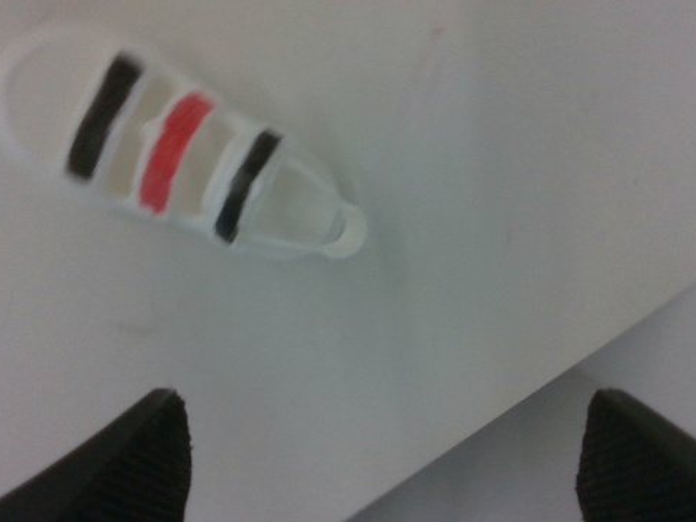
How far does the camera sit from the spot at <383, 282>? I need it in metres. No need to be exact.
0.31 metres
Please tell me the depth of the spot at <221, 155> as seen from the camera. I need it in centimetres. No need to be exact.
21 centimetres
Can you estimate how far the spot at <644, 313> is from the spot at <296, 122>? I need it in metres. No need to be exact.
0.31 metres
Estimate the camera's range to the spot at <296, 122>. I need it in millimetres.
264 millimetres
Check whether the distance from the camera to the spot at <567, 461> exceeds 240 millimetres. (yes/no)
yes
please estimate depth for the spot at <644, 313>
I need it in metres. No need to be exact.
0.45 metres
